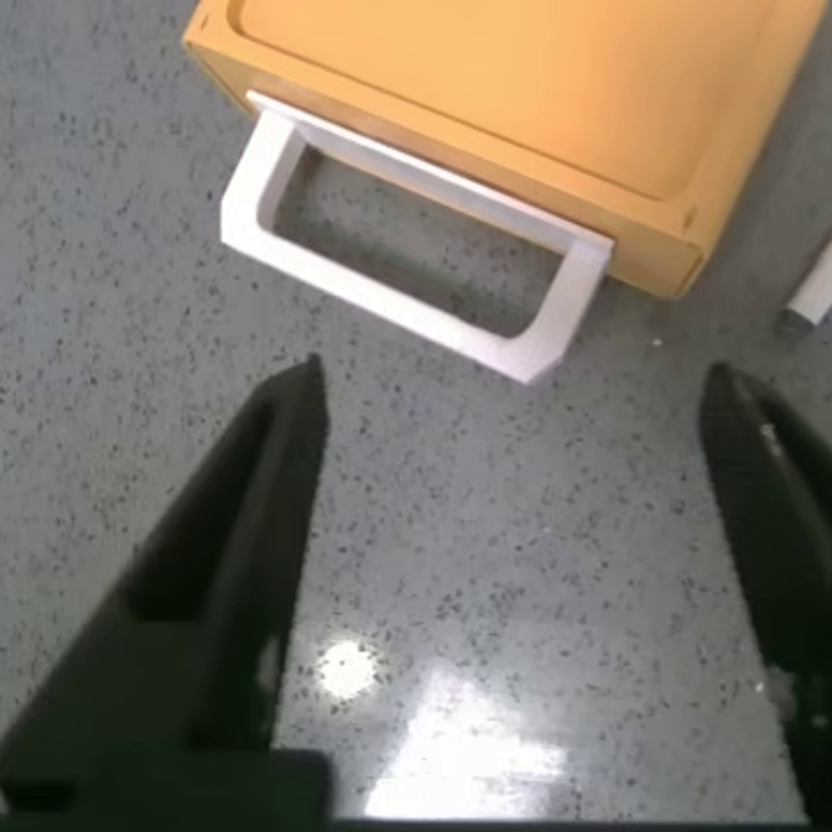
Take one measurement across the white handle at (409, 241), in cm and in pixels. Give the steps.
Actual span ≈ 14.6 cm
Edges: (238, 165), (581, 317)
Apparent span = √((581 − 238)² + (317 − 165)²) = 375 px
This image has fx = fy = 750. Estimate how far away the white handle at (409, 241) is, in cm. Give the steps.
Distance from the camera = focal length × actual span / apparent span = 750 × 14.6 / 375 = 29.2 cm
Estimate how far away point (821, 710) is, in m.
0.09
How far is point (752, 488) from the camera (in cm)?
11.3
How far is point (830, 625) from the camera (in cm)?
8.7
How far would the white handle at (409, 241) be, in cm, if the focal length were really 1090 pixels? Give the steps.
Distance from the camera = focal length × actual span / apparent span = 1090 × 14.6 / 375 = 42.4 cm
